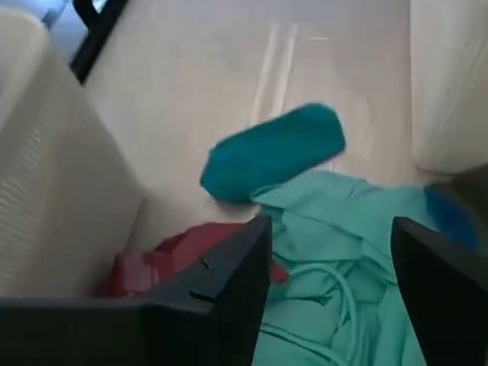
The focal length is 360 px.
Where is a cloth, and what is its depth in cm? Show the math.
Location: (267, 153)
Endpoints: (205, 187), (337, 116)
Size in the image = √((337 − 205)² + (187 − 116)²) = 150 px
Actual size ≈ 16.6 cm
Depth = focal length × actual size / size in the image = 360 × 16.6 / 150 = 39.8 cm
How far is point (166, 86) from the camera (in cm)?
46.0
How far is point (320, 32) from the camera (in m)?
0.477
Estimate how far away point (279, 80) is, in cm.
44.2
